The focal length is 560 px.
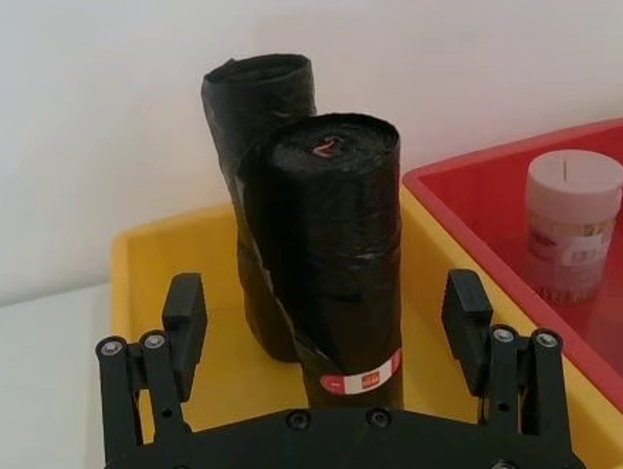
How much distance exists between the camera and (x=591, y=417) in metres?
0.203

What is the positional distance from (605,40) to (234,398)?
1.188 feet

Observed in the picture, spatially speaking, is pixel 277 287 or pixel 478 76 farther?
pixel 478 76

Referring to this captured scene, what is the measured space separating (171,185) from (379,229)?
0.252 metres

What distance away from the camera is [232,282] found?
1.259 ft

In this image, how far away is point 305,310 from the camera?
0.197 metres

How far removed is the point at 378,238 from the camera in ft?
0.606

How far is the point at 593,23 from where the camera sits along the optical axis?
40.0 cm

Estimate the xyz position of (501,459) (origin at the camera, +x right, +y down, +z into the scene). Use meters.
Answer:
(0.035, 0.042, 0.102)

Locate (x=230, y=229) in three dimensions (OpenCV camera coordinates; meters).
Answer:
(-0.053, -0.003, 0.367)

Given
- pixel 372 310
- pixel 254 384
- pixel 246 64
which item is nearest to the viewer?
pixel 372 310

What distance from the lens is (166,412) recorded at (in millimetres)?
133

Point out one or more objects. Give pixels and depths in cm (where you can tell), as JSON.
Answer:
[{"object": "garbage bag", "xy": [329, 228], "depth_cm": 17.8}, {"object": "yellow bin", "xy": [168, 273]}]

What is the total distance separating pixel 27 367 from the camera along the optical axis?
14.50 inches

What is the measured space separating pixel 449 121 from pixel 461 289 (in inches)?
10.74

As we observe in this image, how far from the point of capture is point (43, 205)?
0.393 m

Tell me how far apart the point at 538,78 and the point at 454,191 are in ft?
0.359

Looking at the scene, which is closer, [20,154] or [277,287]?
[277,287]
